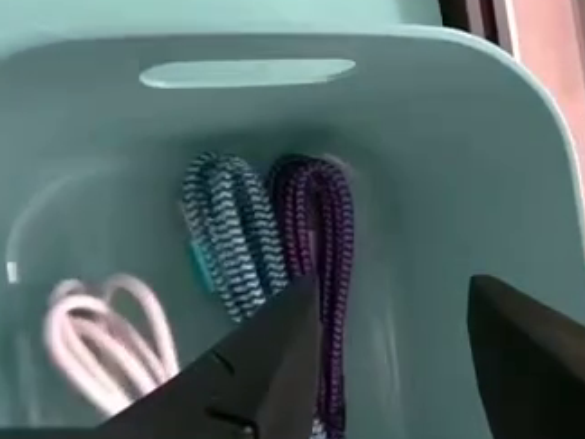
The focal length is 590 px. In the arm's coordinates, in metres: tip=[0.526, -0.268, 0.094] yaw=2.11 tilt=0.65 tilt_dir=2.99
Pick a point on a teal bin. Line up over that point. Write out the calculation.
Teal bin: at (13, 196)
Going straight down, the gripper lands at: (270, 296)
Gap right in the picture ≈ -0.072 m
Gap up in the picture ≈ 0.026 m
Picture right, in the arm's axes = (cos(yaw), sin(yaw)) = (cos(2.11), sin(2.11)) = (-0.513, 0.858)
Picture up, in the arm's axes = (-sin(yaw), cos(yaw)) = (-0.858, -0.513)
Move = gap right × picture right + gap up × picture up = -0.072 × (-0.513, 0.858) + 0.026 × (-0.858, -0.513) = (0.015, -0.075) m
Target = tip + move = (0.526, -0.268) + (0.015, -0.075) = (0.541, -0.343) m
Length of the move = √(0.015² + (-0.075)²) = 0.076 m
Lined up to begin with (within 0.02 m)? 0.076 ≥ 0.02, so no
